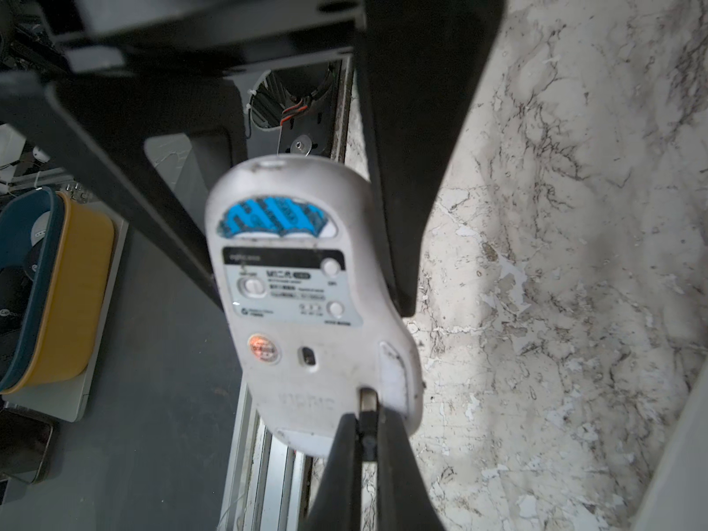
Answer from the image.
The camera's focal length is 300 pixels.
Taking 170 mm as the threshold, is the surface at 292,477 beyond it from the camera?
Yep.

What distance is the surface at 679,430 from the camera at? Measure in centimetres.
18.2

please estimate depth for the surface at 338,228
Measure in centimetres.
7.1

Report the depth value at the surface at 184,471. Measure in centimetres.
33.8

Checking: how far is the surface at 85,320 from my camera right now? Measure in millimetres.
419

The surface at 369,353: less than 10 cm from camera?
Yep.

